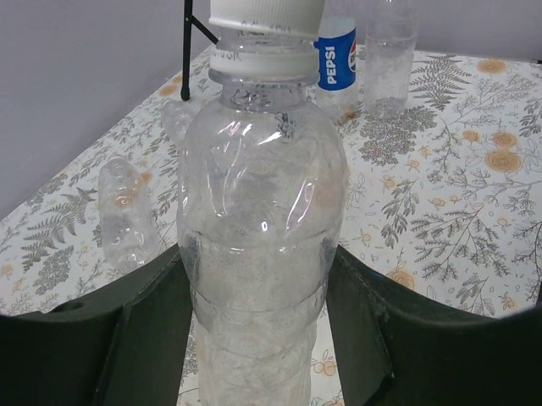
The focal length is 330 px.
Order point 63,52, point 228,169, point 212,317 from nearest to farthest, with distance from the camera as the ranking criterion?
point 228,169 < point 212,317 < point 63,52

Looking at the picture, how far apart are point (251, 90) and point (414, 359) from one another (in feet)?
0.235

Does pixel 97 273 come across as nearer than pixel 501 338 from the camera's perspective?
No

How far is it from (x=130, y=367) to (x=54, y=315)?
0.020 metres

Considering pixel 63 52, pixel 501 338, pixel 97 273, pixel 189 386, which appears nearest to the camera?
pixel 501 338

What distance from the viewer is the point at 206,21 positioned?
78.6cm

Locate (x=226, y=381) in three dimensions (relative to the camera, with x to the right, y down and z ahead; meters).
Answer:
(-0.015, 0.069, 0.129)

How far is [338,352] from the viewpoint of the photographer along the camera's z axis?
0.379 feet

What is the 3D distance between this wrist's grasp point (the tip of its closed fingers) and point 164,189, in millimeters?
396

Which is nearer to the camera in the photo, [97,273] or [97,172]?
[97,273]

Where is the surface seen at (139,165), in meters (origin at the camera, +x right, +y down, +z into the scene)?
(-0.211, -0.069, 0.559)

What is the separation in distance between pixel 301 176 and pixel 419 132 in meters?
0.451

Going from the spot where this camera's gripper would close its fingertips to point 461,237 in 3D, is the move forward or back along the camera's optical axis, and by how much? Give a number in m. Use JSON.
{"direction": "forward", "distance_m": 0.216}

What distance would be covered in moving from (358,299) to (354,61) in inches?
17.11

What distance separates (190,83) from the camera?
695 mm

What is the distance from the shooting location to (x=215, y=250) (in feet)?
0.317

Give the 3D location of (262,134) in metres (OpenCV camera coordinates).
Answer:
(-0.001, -0.019, 0.089)

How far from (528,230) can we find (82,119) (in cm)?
71.1

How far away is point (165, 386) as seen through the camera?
0.099 m

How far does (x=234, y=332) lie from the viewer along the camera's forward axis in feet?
0.365

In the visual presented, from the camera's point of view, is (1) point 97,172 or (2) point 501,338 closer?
(2) point 501,338

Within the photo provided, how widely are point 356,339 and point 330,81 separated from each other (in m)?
0.429

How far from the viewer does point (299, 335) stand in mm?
117

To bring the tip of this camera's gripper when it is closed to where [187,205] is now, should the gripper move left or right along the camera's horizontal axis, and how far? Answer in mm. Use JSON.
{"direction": "left", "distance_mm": 22}

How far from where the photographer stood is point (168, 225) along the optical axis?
464mm

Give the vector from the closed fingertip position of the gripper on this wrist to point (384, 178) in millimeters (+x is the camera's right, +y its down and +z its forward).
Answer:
(160, -54, 288)

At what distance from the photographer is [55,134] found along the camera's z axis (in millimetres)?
591
